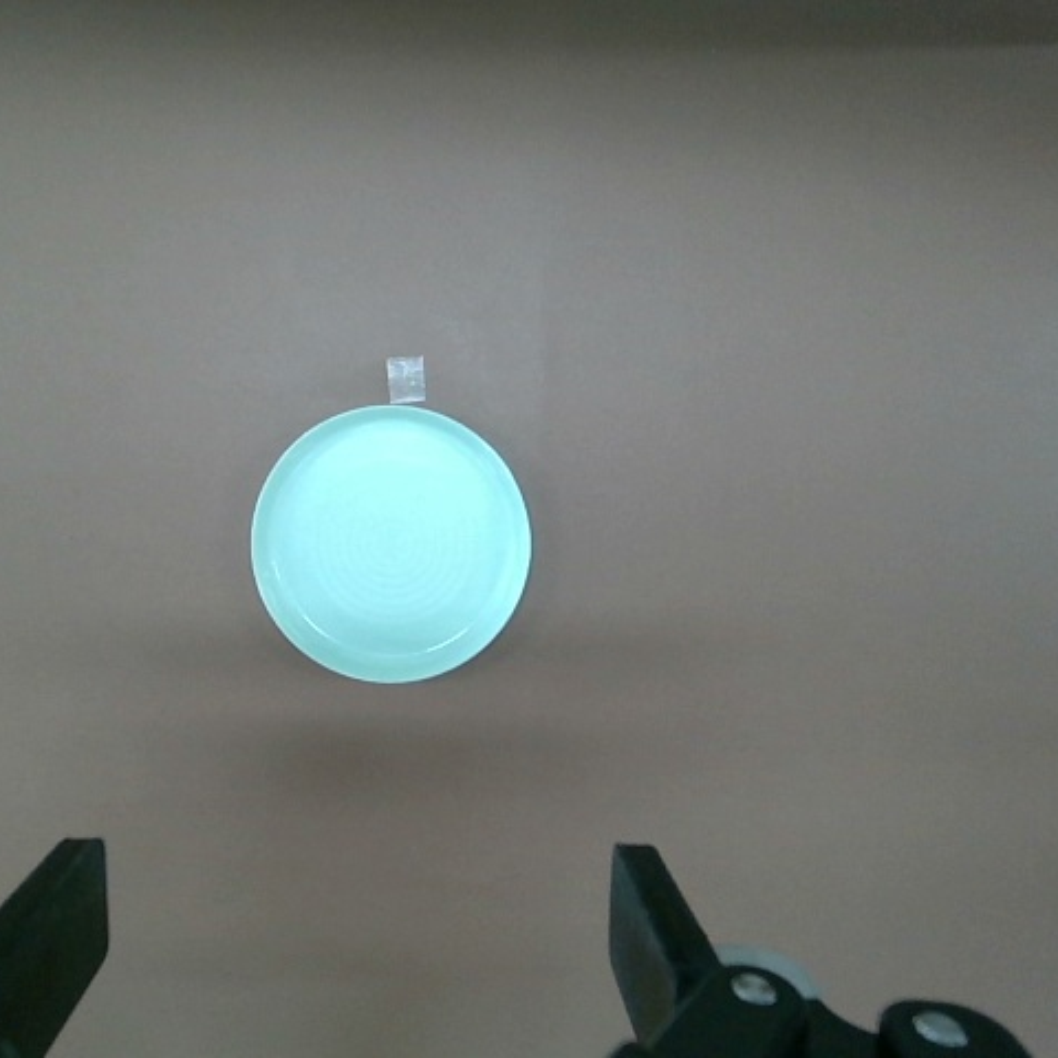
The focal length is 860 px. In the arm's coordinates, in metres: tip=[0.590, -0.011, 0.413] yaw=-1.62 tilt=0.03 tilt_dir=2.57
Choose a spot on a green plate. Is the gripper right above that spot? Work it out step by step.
Green plate: at (391, 527)
Spot straight below the gripper: (408, 561)
Offset right in the image ≈ -0.011 m
Offset up in the image ≈ 0.022 m
Image right, in the arm's axes = (cos(yaw), sin(yaw)) = (cos(-1.62), sin(-1.62)) = (-0.049, -0.999)
Image up, in the arm's axes = (-sin(yaw), cos(yaw)) = (0.999, -0.049)
Move = offset right × image right + offset up × image up = -0.011 × (-0.049, -0.999) + 0.022 × (0.999, -0.049) = (0.023, 0.010) m
Target = tip + move = (0.590, -0.011) + (0.023, 0.010) = (0.613, -0.001) m
Distance to move = √(0.023² + 0.010²) = 0.025 m
Lined up (within 0.02 m)? 0.025 ≥ 0.02, so no
